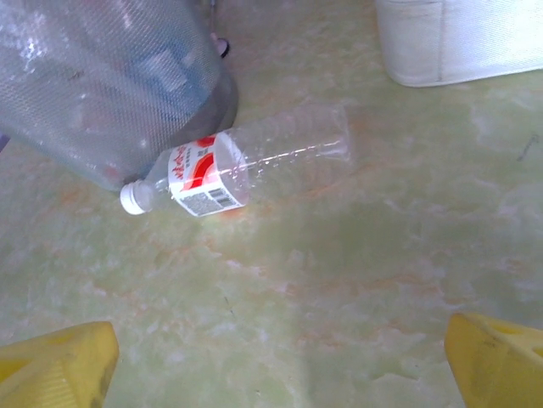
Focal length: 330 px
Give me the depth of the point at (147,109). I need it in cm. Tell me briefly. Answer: 28.7 cm or so.
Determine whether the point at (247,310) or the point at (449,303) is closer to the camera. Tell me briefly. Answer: The point at (449,303).
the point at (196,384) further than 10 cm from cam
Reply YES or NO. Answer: YES
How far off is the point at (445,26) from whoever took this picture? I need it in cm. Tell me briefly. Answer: Maybe 25.0 cm.
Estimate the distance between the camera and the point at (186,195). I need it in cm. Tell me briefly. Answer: The point at (186,195) sits about 28.6 cm away.
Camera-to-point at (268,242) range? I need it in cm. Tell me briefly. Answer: It's about 29.2 cm away.
